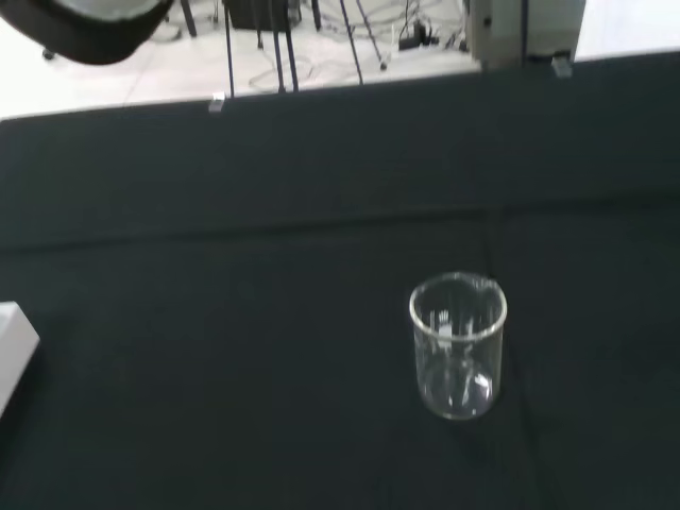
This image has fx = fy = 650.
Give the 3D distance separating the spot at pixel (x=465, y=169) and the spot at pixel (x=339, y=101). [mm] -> About 244 mm apart.
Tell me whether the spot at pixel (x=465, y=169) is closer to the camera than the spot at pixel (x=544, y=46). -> Yes
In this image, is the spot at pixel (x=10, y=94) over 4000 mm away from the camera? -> No
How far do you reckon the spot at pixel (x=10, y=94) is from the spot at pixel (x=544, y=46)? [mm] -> Straight line: 2112 mm.
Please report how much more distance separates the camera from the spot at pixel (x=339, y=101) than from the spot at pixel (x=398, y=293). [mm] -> Close to 302 mm.
